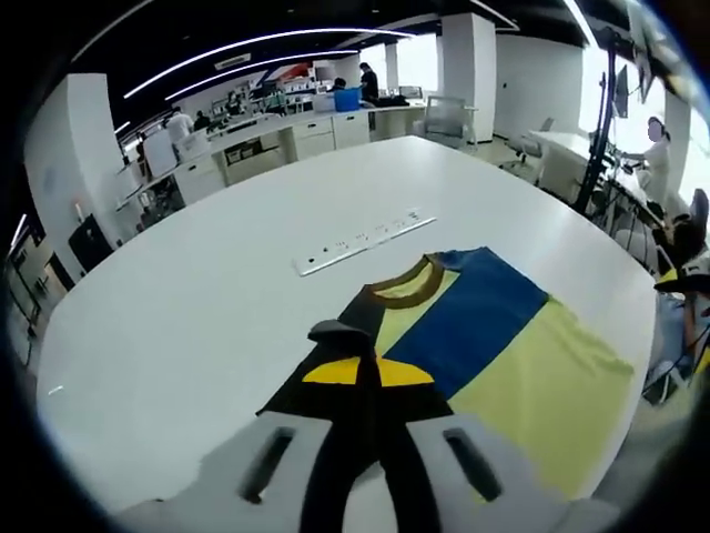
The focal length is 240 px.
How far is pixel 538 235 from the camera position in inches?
16.05

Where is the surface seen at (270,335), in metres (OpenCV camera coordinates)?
(-0.133, 0.102, 0.298)

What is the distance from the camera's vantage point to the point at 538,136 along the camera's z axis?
4.666ft

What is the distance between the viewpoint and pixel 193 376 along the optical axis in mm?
244

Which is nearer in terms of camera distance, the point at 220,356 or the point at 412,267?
the point at 220,356

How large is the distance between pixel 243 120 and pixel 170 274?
4999 mm

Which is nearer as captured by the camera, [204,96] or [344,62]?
[204,96]

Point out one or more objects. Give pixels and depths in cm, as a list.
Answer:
- dark sleeve (357, 312): 31.5 cm
- white desk (222, 278): 39.1 cm

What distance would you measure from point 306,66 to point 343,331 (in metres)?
6.253

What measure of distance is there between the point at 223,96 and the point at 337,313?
247.87 inches

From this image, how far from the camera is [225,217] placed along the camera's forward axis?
57.0 centimetres

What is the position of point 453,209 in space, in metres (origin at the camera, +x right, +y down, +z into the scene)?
(0.198, -0.121, 0.494)

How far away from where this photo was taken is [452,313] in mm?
295

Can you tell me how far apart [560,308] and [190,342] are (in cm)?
60.1

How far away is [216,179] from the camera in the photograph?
1.642 meters

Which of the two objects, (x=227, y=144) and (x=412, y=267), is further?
(x=227, y=144)

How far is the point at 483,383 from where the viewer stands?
0.221m

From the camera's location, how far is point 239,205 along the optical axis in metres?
0.609
